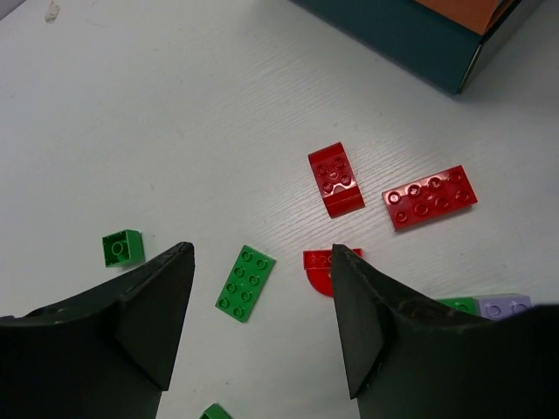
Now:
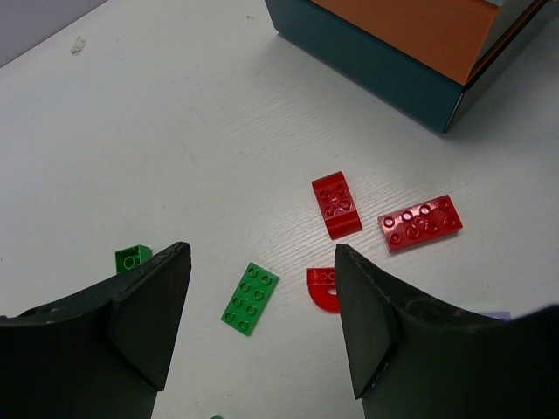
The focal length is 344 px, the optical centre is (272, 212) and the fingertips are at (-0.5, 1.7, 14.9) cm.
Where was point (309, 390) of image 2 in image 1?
[309, 378]
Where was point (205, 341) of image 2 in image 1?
[200, 329]
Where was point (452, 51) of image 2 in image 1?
out of view
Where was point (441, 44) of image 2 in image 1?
out of view
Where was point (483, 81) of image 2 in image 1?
[505, 30]
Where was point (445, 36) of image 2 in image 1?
out of view
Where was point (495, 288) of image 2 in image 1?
[514, 268]
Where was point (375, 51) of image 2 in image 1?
[377, 0]
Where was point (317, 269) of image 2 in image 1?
[316, 251]
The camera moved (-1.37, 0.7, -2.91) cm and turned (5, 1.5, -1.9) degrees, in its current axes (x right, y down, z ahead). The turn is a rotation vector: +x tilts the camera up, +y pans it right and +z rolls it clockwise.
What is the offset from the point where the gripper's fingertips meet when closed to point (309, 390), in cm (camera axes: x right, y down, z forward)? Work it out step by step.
Match in image 1: (309, 378)
Lens distortion: small
Corrected for the turn = (309, 378) rotated by (-5, -1.5, 1.9) degrees = (295, 417)
Shift in y = 417 - 390 = 27 px
Pixels from centre = 417 - 212 = 205 px
Depth = (focal length × move down - pixels from centre × move ahead) / shift = (344 × 0.7 - 205 × (-2.91)) / 27 = (240.8 - (-596.55)) / 27 = 837.35 / 27 = 31.0 cm
Right of the camera ≈ 3.3 cm
Down from the camera ≈ 16.2 cm
Offset = (right, down, depth) - fingertips = (3.3, 16.2, 31.0) - (-0.5, 1.7, 14.9) = (3.8, 14.5, 16.1) cm
If I closed now, would that point be between the fingertips? no
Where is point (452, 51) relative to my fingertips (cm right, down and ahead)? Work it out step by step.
Match in image 1: out of view, so can't triangulate
Depth by eye ≈ 22.7 cm
Right of the camera ≈ 12.0 cm
Down from the camera ≈ -10.8 cm
Offset = (right, down, depth) - fingertips = (12.0, -10.8, 22.7) - (-0.5, 1.7, 14.9) = (12.5, -12.5, 7.8) cm
If I closed now, would that point be between the fingertips? no
